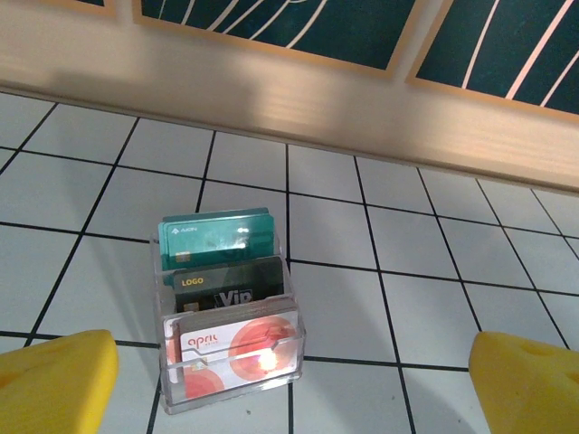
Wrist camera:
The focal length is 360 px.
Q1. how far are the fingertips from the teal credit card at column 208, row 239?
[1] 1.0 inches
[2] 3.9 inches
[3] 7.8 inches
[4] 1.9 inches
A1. [3] 7.8 inches

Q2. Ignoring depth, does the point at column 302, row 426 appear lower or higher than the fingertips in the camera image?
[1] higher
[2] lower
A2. [2] lower

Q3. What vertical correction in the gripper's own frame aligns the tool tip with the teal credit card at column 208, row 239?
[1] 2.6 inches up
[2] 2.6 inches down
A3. [2] 2.6 inches down

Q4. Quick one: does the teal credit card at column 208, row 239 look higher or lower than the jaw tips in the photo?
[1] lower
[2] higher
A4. [2] higher

